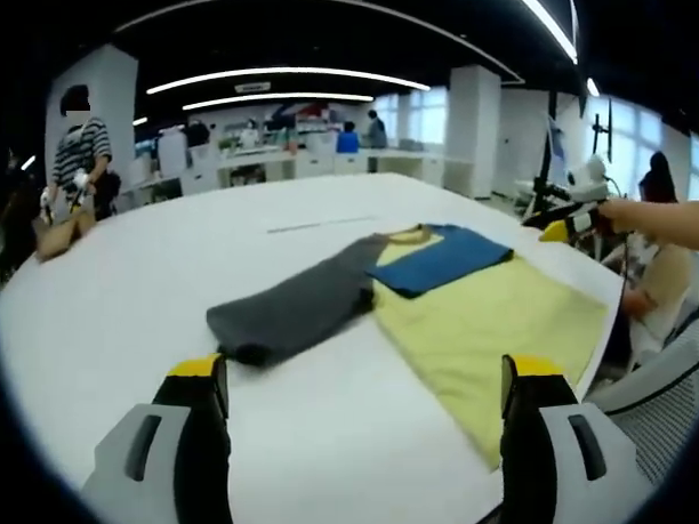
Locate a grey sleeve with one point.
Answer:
[296, 309]

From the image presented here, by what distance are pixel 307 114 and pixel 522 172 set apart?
5.18 m

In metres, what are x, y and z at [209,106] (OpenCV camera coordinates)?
(-3.550, -3.794, 4.349)

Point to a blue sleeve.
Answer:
(444,258)

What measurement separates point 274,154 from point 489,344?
103.65 inches

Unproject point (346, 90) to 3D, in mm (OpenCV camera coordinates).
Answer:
(-141, -4503, 5241)

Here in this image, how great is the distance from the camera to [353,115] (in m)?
5.64

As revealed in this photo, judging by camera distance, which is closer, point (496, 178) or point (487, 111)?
point (487, 111)

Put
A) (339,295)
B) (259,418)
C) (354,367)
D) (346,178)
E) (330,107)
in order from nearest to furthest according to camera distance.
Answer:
(259,418), (354,367), (339,295), (346,178), (330,107)

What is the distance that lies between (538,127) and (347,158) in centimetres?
381.7

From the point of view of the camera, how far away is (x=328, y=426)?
0.541ft

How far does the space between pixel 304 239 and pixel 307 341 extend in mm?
277

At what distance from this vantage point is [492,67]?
2.79 metres

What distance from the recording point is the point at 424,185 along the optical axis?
1002 mm

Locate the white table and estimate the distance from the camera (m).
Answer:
(159, 284), 0.323 m

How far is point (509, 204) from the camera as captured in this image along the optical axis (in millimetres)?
3658

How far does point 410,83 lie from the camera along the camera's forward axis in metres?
4.36

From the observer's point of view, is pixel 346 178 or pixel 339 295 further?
pixel 346 178

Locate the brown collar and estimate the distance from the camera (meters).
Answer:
(407,233), 0.500 meters

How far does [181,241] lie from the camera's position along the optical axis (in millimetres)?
476

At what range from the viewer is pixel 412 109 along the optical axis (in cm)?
480.4

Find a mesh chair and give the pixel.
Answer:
(673,381)
